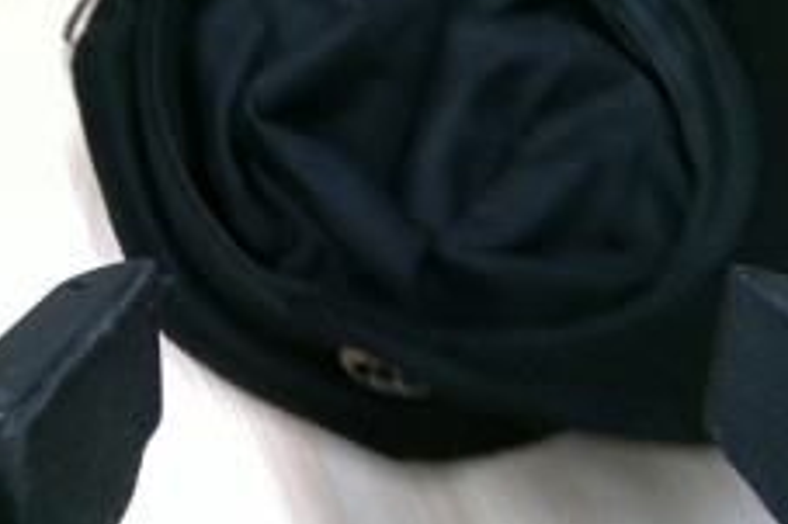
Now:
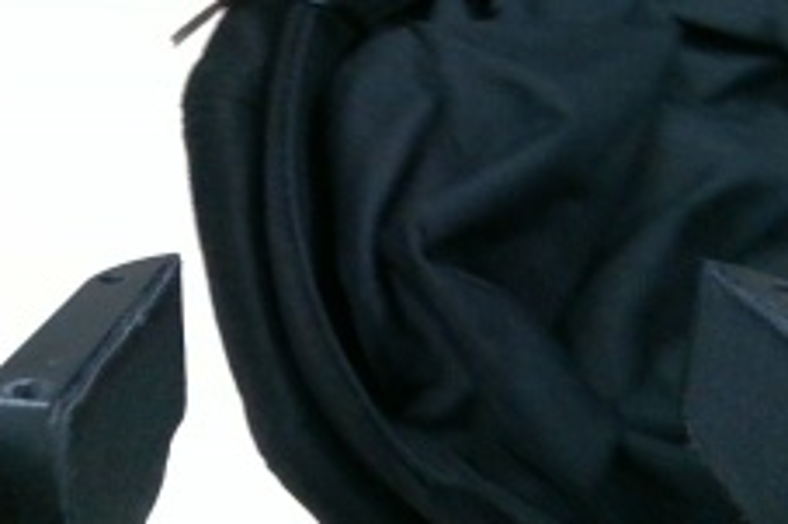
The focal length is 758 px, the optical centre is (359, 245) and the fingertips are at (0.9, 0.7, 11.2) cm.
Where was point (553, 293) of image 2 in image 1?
[379, 157]
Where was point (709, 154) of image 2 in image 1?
[491, 44]
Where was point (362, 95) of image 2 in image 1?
[212, 33]
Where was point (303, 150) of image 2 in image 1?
[169, 80]
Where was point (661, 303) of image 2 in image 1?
[464, 156]
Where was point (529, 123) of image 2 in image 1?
[335, 24]
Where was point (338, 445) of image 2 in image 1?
[216, 297]
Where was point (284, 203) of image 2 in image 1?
[156, 120]
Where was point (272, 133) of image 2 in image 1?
[141, 68]
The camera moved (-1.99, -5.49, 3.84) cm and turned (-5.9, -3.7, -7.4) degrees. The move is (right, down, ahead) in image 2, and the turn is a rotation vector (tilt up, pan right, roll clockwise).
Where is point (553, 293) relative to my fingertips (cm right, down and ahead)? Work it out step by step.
Same point in image 1: (379, 157)
Lens distortion: small
With the camera's turn undone = (379, 157) rotated by (5.9, 3.7, 7.4) degrees = (445, 83)
Disparity in y = 83 - 293 = -210 px
Pixels from centre = 83 - 245 = -162 px
Depth = (focal length · move down - pixels from centre · move ahead) / disparity = (758 · (-5.49) - (-162) · 3.84) / (-210) = (-4161.42 - (-622.08)) / (-210) = -3539.34 / (-210) = 16.9 cm
Right of the camera = (x - centre x) · depth / focal length = (553 - 359) · 16.9 / 758 = 4.3 cm
Down from the camera = (y - centre y) · depth / focal length = (293 - 245) · 16.9 / 758 = 1.1 cm
From the fingertips = (right, down, depth) - fingertips = (4.3, 1.1, 16.9) - (0.9, 0.7, 11.2) = (3.4, 0.4, 5.7) cm
Between the fingers? no
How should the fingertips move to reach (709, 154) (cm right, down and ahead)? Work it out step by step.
Same point in image 1: (491, 44)
Lens distortion: small
With the camera's turn undone = (491, 44) rotated by (5.9, 3.7, 7.4) degrees = (579, -23)
Disparity in y = -23 - 154 = -177 px
Pixels from centre = -23 - 245 = -268 px
Depth = (focal length · move down - pixels from centre · move ahead) / disparity = (758 · (-5.49) - (-268) · 3.84) / (-177) = (-4161.42 - (-1029.12)) / (-177) = -3132.3 / (-177) = 17.7 cm
Right of the camera = (x - centre x) · depth / focal length = (709 - 359) · 17.7 / 758 = 8.2 cm
Down from the camera = (y - centre y) · depth / focal length = (154 - 245) · 17.7 / 758 = -2.1 cm
From the fingertips = (right, down, depth) - fingertips = (8.2, -2.1, 17.7) - (0.9, 0.7, 11.2) = (7.3, -2.8, 6.5) cm
Between the fingers? no
